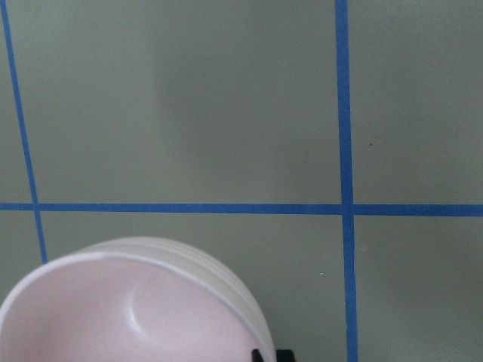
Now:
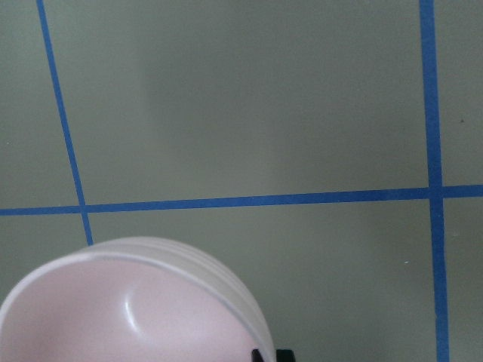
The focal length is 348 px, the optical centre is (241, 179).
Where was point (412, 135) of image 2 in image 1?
[328, 155]
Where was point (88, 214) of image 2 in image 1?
[41, 212]
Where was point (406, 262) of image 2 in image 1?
[321, 273]
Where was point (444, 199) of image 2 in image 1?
[355, 216]
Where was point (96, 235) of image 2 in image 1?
[46, 233]
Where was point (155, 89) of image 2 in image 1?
[104, 97]
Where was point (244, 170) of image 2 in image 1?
[181, 178]
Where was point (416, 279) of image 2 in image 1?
[329, 290]
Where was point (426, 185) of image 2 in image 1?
[339, 202]
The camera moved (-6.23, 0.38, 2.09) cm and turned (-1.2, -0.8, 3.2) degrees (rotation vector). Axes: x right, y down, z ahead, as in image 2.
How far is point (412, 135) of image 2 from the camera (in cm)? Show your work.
Match in image 1: (328, 155)
Lens distortion: small
With the camera's turn undone = (328, 155) rotated by (1.2, 0.8, -3.2) degrees = (332, 143)
Disparity in x = 332 − 412 = -80 px
Pixels from centre = 332 − 241 = 91 px
Depth = (focal length × move right − pixels from centre × move ahead) ÷ disparity = (348 × (-6.23) − 91 × 2.09) ÷ (-80) = (-2168.04 − 190.19) ÷ (-80) = -2358.23 ÷ (-80) = 29.5 cm
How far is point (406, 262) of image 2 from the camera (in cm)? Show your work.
Match in image 1: (321, 273)
Lens distortion: small
With the camera's turn undone = (321, 273) rotated by (1.2, 0.8, -3.2) degrees = (331, 261)
Disparity in x = 331 − 406 = -75 px
Pixels from centre = 331 − 241 = 90 px
Depth = (focal length × move right − pixels from centre × move ahead) ÷ disparity = (348 × (-6.23) − 90 × 2.09) ÷ (-75) = (-2168.04 − 188.1) ÷ (-75) = -2356.14 ÷ (-75) = 31.4 cm
